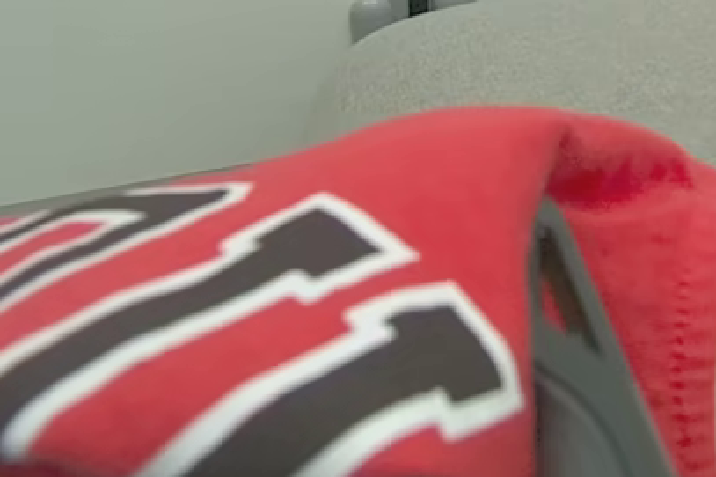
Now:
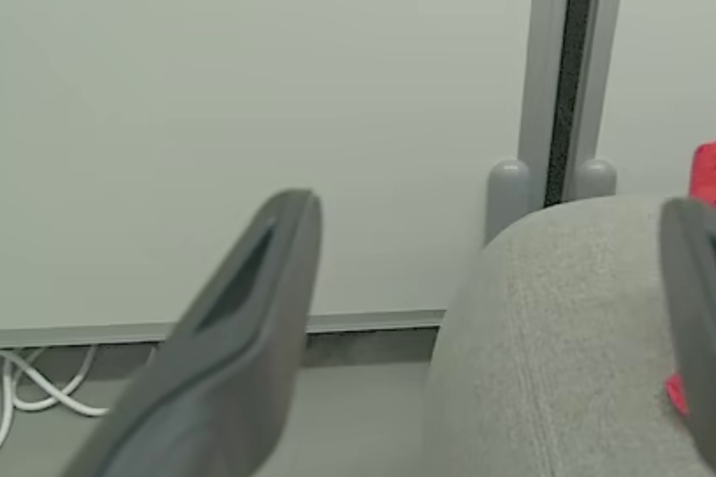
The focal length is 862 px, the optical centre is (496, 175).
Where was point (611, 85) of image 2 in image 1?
out of view
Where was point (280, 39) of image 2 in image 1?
out of view
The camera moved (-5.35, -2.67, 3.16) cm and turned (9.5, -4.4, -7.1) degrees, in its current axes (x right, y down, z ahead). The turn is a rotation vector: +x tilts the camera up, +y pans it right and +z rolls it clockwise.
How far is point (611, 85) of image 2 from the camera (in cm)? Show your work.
In image 1: out of view, so can't triangulate
Depth by eye ≈ 75.5 cm
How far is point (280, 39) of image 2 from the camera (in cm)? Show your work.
In image 1: out of view, so can't triangulate
Depth by eye ≈ 68.4 cm
